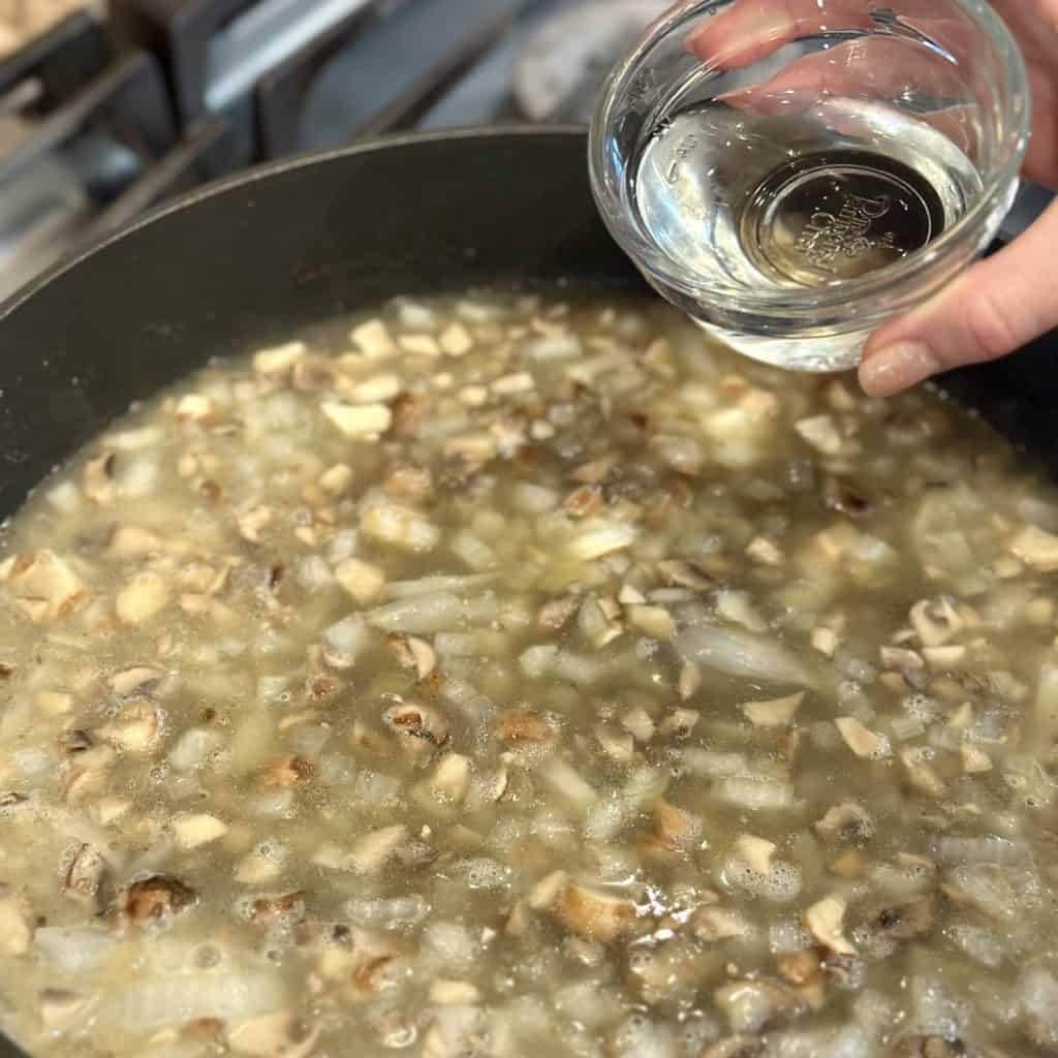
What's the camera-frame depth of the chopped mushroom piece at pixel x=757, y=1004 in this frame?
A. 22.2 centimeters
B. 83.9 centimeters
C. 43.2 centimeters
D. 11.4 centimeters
C

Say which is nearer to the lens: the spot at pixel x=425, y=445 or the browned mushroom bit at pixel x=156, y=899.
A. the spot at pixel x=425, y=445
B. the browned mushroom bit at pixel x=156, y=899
B

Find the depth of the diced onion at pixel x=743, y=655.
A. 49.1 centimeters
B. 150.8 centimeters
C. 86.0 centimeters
A

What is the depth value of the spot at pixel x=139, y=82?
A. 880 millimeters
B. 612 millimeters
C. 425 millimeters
B

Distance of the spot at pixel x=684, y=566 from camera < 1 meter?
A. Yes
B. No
A

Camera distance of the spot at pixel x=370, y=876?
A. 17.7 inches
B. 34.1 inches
A

